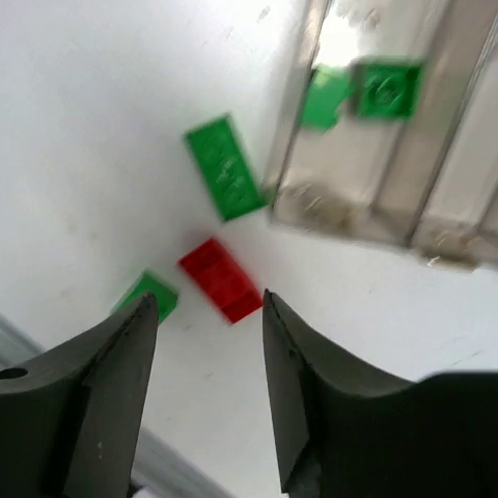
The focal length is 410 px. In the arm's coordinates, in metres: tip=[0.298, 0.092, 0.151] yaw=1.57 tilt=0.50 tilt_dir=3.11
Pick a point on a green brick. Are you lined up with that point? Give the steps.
Green brick: at (220, 160)
Going straight down, the gripper lands at: (214, 206)
Offset right in the image ≈ 0.004 m
Offset up in the image ≈ 0.030 m
Image right, in the arm's axes = (cos(yaw), sin(yaw)) = (cos(1.57), sin(1.57)) = (0.001, 1.000)
Image up, in the arm's axes = (-sin(yaw), cos(yaw)) = (-1.000, 0.001)
Move = offset right · image right + offset up · image up = 0.004 · (0.001, 1.000) + 0.030 · (-1.000, 0.001) = (-0.030, 0.004) m
New position = tip + move = (0.298, 0.092) + (-0.030, 0.004) = (0.268, 0.096) m
Distance to move = √((-0.030)² + 0.004²) = 0.030 m
Lined up (within 0.02 m)? 0.030 ≥ 0.02, so no
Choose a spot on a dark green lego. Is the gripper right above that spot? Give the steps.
Dark green lego: at (386, 85)
Going straight down, the gripper lands at: (214, 206)
Offset right in the image ≈ 0.096 m
Offset up in the image ≈ 0.075 m
Image right, in the arm's axes = (cos(yaw), sin(yaw)) = (cos(1.57), sin(1.57)) = (0.001, 1.000)
Image up, in the arm's axes = (-sin(yaw), cos(yaw)) = (-1.000, 0.001)
Move = offset right · image right + offset up · image up = 0.096 · (0.001, 1.000) + 0.075 · (-1.000, 0.001) = (-0.075, 0.096) m
New position = tip + move = (0.298, 0.092) + (-0.075, 0.096) = (0.223, 0.188) m
Distance to move = √((-0.075)² + 0.096²) = 0.122 m
Lined up (within 0.02 m)? 0.122 ≥ 0.02, so no
